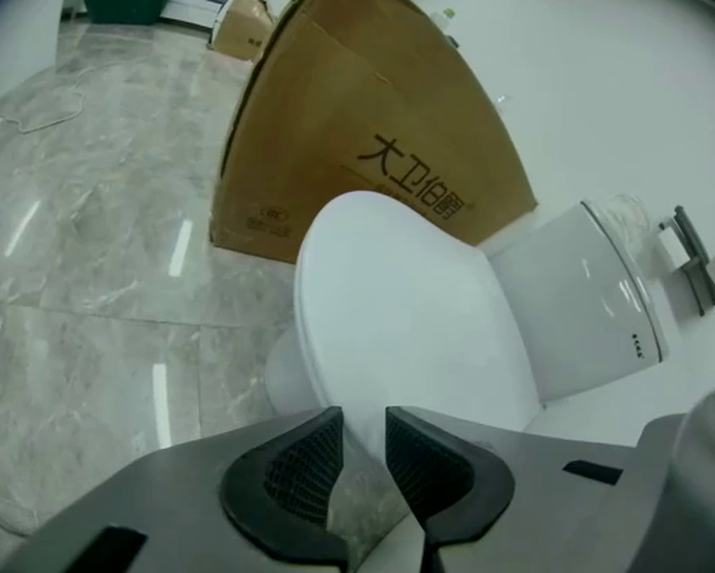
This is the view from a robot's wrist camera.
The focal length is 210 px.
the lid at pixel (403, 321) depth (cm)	15
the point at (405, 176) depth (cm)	44
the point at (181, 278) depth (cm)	41
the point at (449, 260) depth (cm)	26
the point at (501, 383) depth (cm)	21
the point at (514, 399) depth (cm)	22
